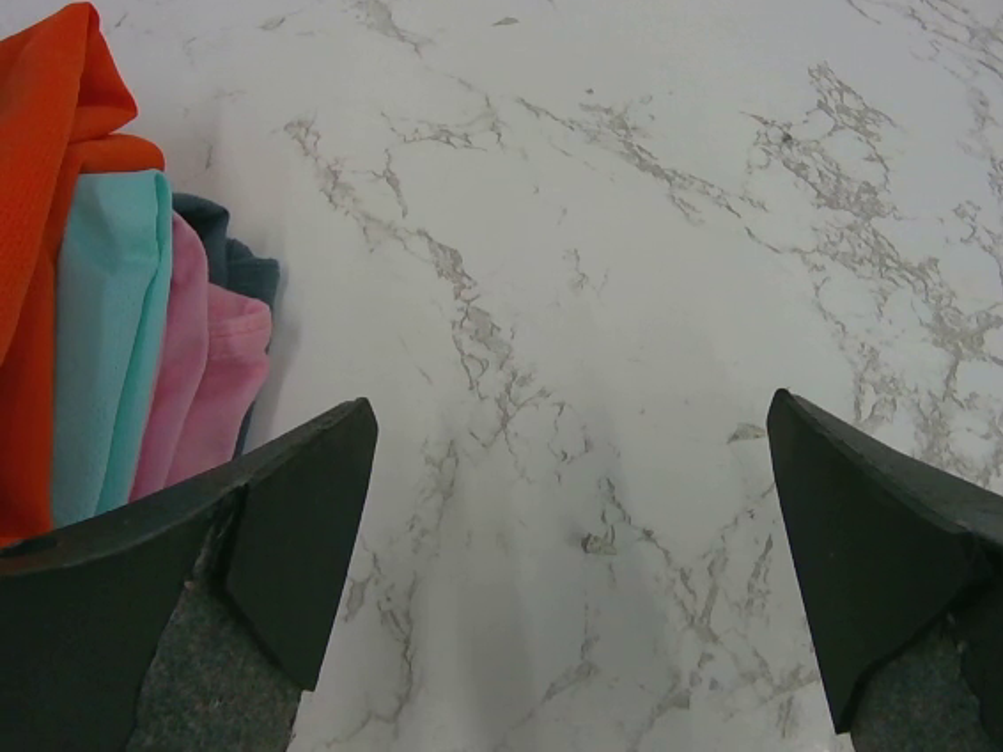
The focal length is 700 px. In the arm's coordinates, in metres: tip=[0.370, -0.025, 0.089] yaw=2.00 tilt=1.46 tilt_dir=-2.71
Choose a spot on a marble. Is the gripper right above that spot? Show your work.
Marble: at (596, 174)
Spot straight below the gripper: (570, 525)
Error right in the picture ≈ 0.011 m
Error up in the picture ≈ 0.144 m
Picture right, in the arm's axes = (cos(yaw), sin(yaw)) = (cos(2.00), sin(2.00)) = (-0.416, 0.909)
Picture up, in the arm's axes = (-sin(yaw), cos(yaw)) = (-0.909, -0.416)
Move = error right * picture right + error up * picture up = 0.011 * (-0.416, 0.909) + 0.144 * (-0.909, -0.416) = (-0.135, -0.050) m
New position = tip + move = (0.370, -0.025) + (-0.135, -0.050) = (0.235, -0.075) m
Distance to move = sqrt((-0.135)^2 + (-0.050)^2) = 0.144 m
Lined up (within 0.02 m)? 0.144 >= 0.02, so no
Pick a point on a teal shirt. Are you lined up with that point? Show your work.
Teal shirt: at (116, 256)
Spot straight below the gripper: (570, 525)
Error right in the picture ≈ -0.116 m
Error up in the picture ≈ 0.047 m
Picture right, in the arm's axes = (cos(yaw), sin(yaw)) = (cos(2.00), sin(2.00)) = (-0.416, 0.909)
Picture up, in the arm's axes = (-sin(yaw), cos(yaw)) = (-0.909, -0.416)
Move = error right * picture right + error up * picture up = -0.116 * (-0.416, 0.909) + 0.047 * (-0.909, -0.416) = (0.006, -0.125) m
New position = tip + move = (0.370, -0.025) + (0.006, -0.125) = (0.376, -0.150) m
Distance to move = sqrt(0.006^2 + (-0.125)^2) = 0.125 m
Lined up (within 0.02 m)? 0.125 >= 0.02, so no
